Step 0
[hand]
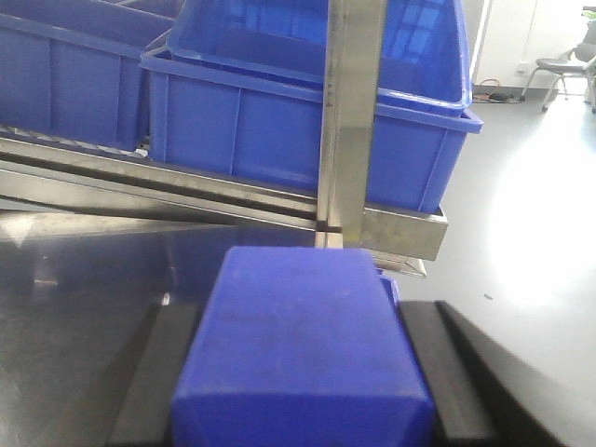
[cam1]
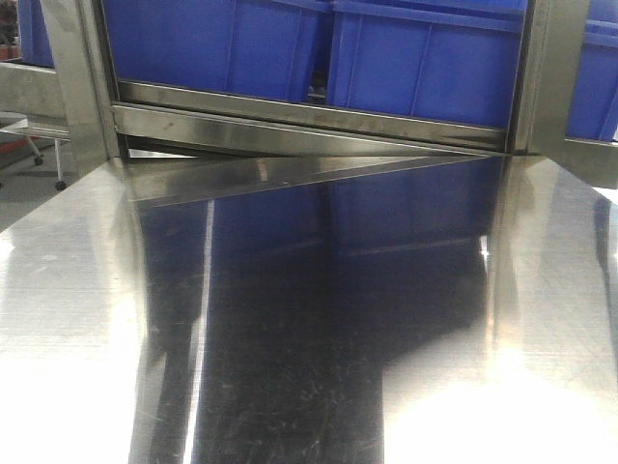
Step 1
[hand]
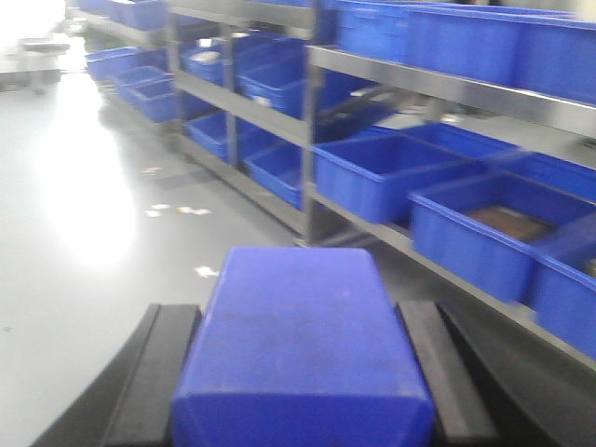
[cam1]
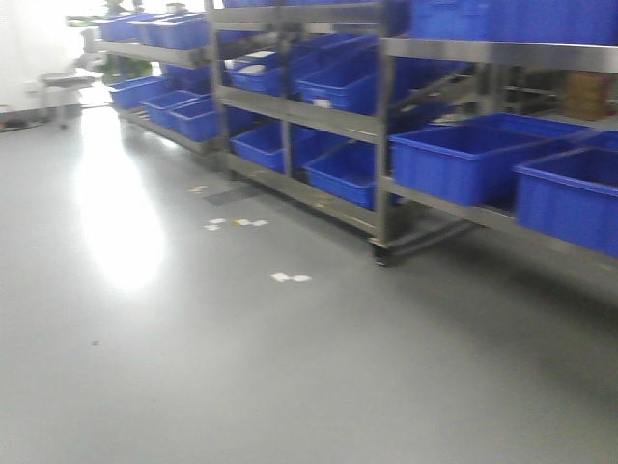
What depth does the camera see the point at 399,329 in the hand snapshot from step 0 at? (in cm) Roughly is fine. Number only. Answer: 9
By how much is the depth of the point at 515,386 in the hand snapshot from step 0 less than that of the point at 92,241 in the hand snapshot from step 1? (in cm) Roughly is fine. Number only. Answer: 217
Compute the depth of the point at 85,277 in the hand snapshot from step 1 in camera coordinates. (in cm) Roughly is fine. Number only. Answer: 190
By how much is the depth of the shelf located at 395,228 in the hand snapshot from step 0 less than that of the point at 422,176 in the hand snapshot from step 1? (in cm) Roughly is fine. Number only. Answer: 81
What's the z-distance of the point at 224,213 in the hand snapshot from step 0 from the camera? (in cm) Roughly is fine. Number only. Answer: 65
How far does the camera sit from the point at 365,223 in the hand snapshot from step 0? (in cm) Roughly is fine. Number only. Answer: 68
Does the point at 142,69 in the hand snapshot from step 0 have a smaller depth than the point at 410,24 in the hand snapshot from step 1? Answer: yes
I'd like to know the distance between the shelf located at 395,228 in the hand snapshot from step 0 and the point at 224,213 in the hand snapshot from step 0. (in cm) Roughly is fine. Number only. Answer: 25
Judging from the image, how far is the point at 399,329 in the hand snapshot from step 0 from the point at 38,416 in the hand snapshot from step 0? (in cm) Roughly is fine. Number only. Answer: 36
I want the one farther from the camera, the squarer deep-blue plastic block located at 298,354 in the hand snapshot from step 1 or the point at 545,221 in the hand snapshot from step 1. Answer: point at 545,221 in the hand snapshot from step 1
